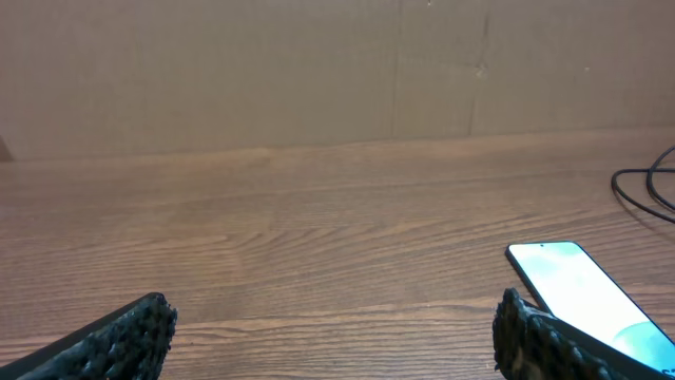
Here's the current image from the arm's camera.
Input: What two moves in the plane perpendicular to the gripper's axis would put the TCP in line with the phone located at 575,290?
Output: Move the gripper 21.1 centimeters to the right and 14.0 centimeters down.
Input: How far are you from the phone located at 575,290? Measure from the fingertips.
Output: 30.1 centimeters from the fingertips.
